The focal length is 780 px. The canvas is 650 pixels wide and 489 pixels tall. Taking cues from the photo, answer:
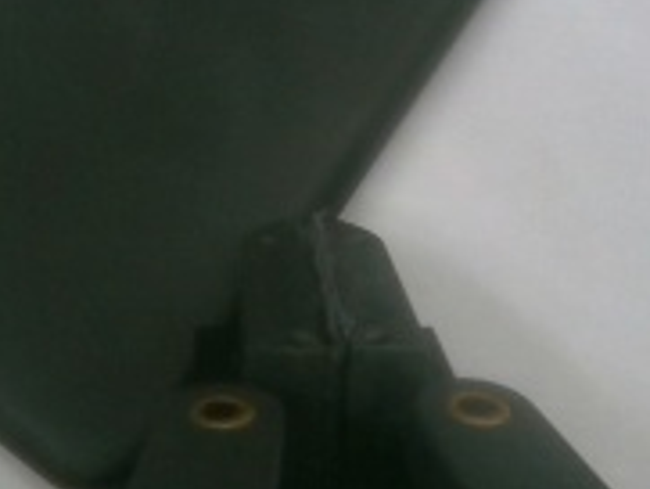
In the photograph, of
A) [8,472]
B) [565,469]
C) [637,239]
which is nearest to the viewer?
[565,469]

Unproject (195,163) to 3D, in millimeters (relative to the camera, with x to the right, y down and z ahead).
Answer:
(-17, -10, 98)

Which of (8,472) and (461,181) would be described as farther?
(461,181)

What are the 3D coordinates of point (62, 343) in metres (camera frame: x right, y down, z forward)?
(-0.032, 0.012, 0.091)

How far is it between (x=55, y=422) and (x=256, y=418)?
34mm

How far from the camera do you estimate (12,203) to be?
96 mm

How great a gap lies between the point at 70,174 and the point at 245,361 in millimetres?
40

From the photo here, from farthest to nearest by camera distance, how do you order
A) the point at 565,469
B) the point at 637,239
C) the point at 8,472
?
the point at 637,239 > the point at 8,472 > the point at 565,469

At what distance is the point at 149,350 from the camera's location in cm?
9.2

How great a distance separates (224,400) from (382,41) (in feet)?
0.22

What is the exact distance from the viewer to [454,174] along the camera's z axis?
0.397 feet

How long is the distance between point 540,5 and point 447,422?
8.3 centimetres

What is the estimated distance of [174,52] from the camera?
0.10 meters

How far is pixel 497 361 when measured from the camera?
0.372ft

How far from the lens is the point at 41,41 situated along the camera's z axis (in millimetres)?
107

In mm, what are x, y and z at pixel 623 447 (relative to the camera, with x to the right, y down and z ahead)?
(40, 27, 110)

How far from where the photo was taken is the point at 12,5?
0.363ft

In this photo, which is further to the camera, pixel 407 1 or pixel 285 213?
pixel 407 1

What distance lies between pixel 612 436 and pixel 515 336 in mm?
18

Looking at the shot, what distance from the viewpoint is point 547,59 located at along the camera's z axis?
12.6cm

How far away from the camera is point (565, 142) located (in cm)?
12.2
